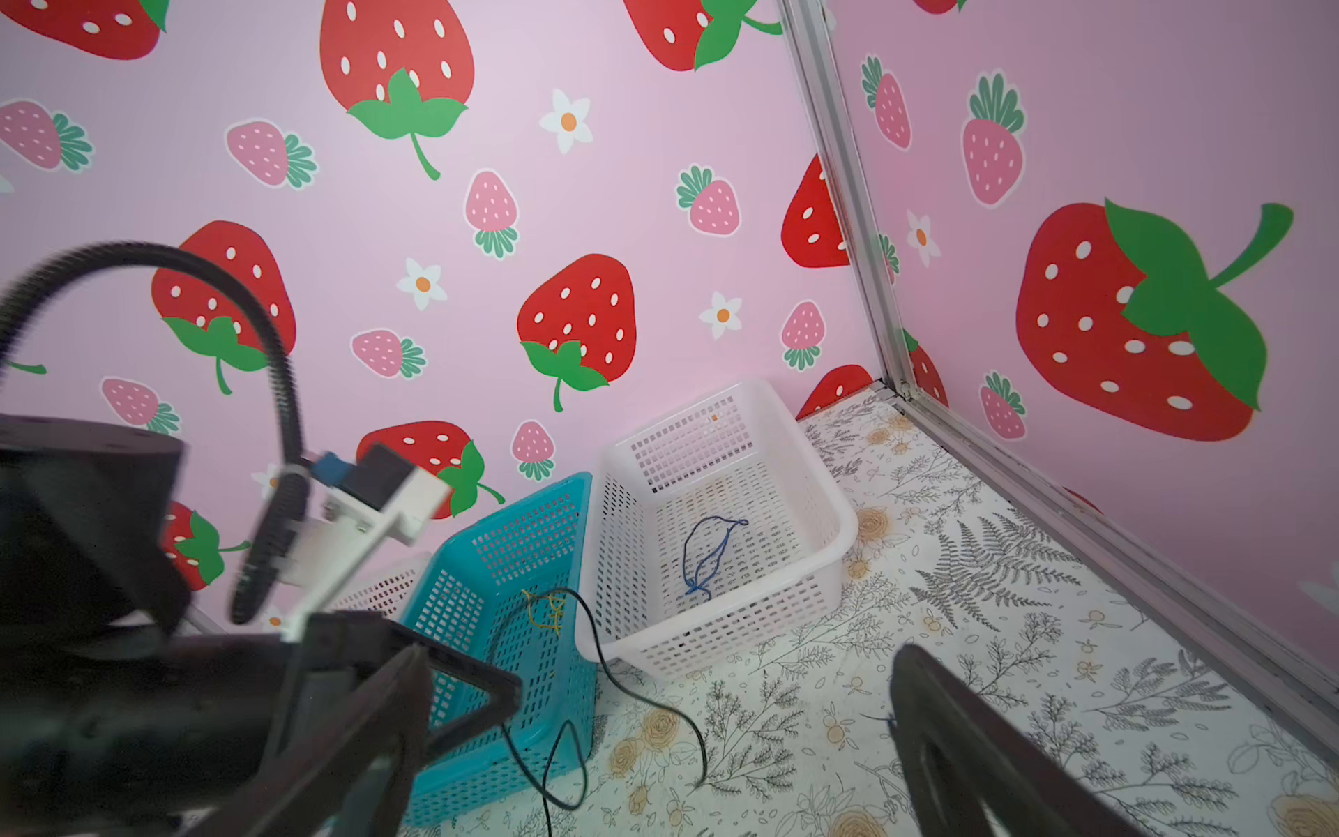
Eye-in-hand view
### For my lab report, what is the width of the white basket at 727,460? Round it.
about 0.26 m

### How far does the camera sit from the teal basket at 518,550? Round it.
about 0.69 m

